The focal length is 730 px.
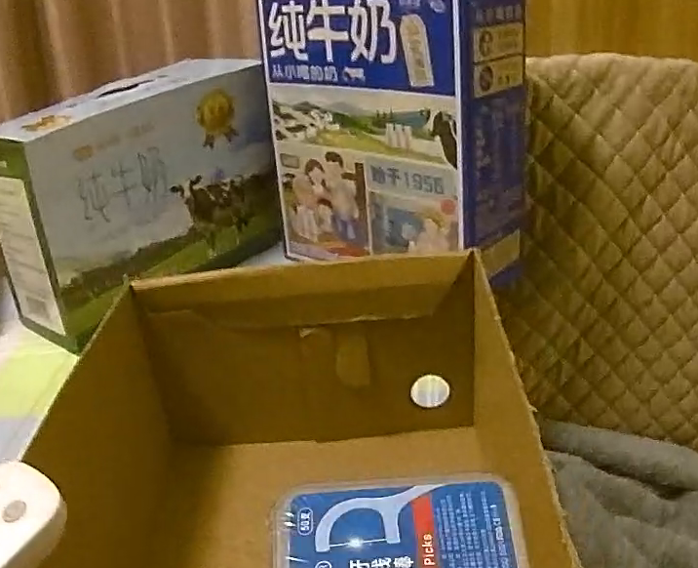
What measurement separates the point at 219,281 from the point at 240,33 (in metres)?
1.151

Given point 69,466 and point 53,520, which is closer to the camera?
point 53,520

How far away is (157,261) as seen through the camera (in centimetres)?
66.5

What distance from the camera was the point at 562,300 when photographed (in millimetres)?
714

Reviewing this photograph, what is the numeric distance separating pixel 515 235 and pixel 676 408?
30.0 centimetres

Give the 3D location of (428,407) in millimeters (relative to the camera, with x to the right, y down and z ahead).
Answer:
(52, 80, 468)

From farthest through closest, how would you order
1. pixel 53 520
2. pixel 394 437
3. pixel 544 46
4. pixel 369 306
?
pixel 544 46 > pixel 394 437 > pixel 369 306 > pixel 53 520

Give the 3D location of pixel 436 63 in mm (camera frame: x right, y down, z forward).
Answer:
(63, -171, 542)

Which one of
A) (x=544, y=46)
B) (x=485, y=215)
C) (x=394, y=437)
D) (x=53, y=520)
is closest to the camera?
(x=53, y=520)

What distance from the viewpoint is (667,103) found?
65.0cm

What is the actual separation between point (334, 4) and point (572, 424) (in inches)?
19.52

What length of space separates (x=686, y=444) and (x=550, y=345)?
0.217 m

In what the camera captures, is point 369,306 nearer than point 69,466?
No

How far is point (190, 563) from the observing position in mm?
386

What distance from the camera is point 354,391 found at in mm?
460

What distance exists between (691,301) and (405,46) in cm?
40.3

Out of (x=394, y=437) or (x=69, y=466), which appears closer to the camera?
(x=69, y=466)

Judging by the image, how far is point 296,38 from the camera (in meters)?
0.622

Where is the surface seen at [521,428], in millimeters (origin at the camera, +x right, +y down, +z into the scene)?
(72, 59, 294)

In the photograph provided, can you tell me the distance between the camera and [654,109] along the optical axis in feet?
2.144

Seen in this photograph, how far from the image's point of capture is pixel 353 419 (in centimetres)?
46.7

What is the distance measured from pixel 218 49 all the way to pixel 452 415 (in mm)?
1221

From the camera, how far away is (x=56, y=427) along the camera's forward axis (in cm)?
31.6
